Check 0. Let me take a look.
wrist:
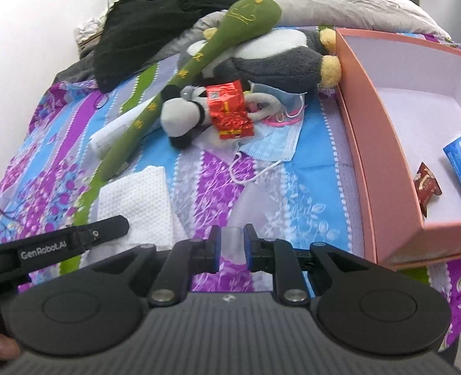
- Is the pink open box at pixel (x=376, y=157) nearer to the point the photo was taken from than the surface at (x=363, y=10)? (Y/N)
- Y
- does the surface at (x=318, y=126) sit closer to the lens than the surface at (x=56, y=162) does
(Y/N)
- Y
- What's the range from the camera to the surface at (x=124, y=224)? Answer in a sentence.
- Seen from the camera, the surface at (x=124, y=224) lies at a depth of 7.3 inches.
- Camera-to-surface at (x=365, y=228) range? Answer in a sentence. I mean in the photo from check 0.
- The surface at (x=365, y=228) lies at roughly 8.2 inches from the camera.
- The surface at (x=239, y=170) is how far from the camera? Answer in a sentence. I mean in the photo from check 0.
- The distance from the camera to the surface at (x=239, y=170) is 12.1 inches.
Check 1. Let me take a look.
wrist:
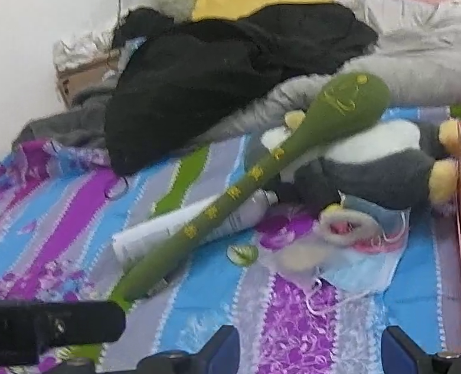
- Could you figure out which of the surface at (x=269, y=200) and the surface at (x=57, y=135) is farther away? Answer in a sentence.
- From the camera's viewpoint, the farther of the surface at (x=269, y=200) and the surface at (x=57, y=135) is the surface at (x=57, y=135).
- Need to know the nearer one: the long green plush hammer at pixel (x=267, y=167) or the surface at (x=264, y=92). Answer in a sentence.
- Between the surface at (x=264, y=92) and the long green plush hammer at pixel (x=267, y=167), the nearer to the camera turns out to be the long green plush hammer at pixel (x=267, y=167).
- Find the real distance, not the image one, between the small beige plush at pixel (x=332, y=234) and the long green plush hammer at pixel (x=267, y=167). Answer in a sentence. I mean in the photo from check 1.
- The 3D distance between the small beige plush at pixel (x=332, y=234) and the long green plush hammer at pixel (x=267, y=167) comes to 4.7 inches.
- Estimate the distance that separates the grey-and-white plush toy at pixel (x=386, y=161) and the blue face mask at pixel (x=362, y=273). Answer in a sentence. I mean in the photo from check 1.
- The grey-and-white plush toy at pixel (x=386, y=161) and the blue face mask at pixel (x=362, y=273) sit about 5.4 inches from each other.
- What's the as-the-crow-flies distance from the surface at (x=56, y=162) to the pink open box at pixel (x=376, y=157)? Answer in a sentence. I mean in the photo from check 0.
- A string stretched from the surface at (x=56, y=162) to the pink open box at pixel (x=376, y=157) would measure 24.5 inches.
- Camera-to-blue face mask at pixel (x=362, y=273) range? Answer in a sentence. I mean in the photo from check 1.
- The blue face mask at pixel (x=362, y=273) lies at roughly 18.8 inches from the camera.
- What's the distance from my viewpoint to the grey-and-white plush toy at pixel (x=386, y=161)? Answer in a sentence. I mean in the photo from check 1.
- The grey-and-white plush toy at pixel (x=386, y=161) is at a depth of 19.7 inches.
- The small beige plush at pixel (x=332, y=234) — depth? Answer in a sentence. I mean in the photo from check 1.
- The range from the camera to the small beige plush at pixel (x=332, y=234) is 20.8 inches.
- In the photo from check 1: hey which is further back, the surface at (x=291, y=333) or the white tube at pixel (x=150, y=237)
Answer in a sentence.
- From the camera's viewpoint, the farther of the surface at (x=291, y=333) and the white tube at pixel (x=150, y=237) is the white tube at pixel (x=150, y=237).
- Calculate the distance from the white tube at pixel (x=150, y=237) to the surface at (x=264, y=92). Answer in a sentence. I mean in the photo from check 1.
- As the crow flies, the white tube at pixel (x=150, y=237) to the surface at (x=264, y=92) is 15.2 inches.
